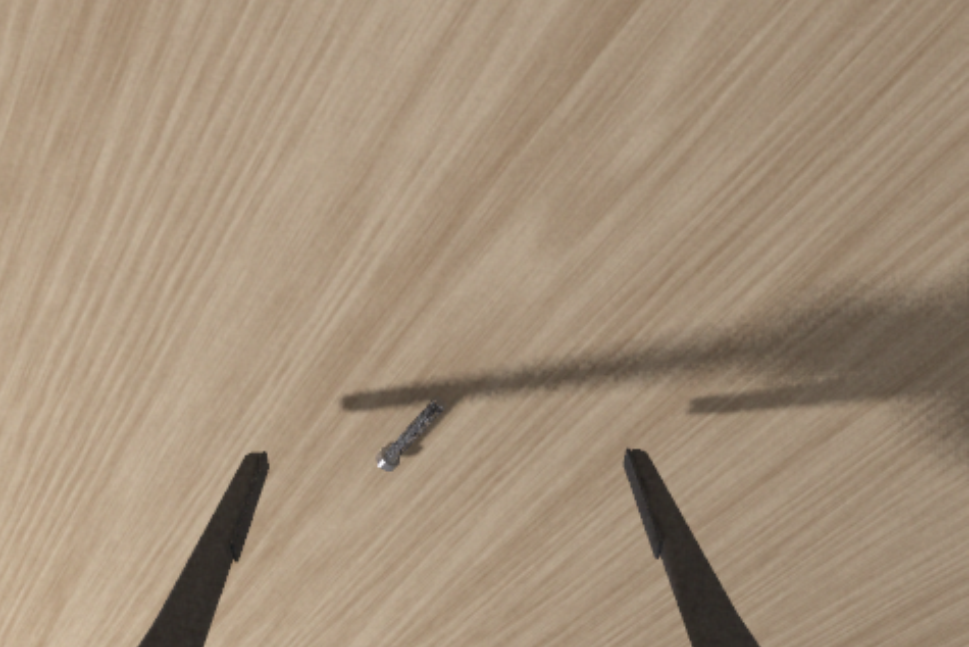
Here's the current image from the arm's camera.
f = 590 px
left or right for the surface at column 343, row 280
(1) right (2) left
=> 2
From the fingertips, how far forward (along the gripper axis) is the bolt at column 409, row 433?
=> 11 mm
Tell me how to nudge the arm so it's aiming right at the surface at column 200, row 505.
(1) right by 71 mm; down by 36 mm (2) left by 71 mm; down by 36 mm (3) right by 71 mm; up by 36 mm (4) left by 71 mm; up by 36 mm
=> 2
Verify: TCP axis passes within 20 mm of the surface at column 437, row 250.
(1) Yes (2) No
=> 2
